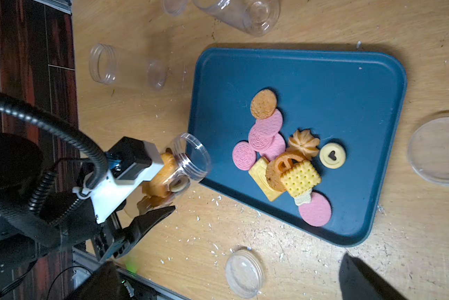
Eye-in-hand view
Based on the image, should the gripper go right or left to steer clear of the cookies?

left

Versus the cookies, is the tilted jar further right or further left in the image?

left

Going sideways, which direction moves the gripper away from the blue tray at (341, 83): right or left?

left

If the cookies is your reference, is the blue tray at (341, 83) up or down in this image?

up

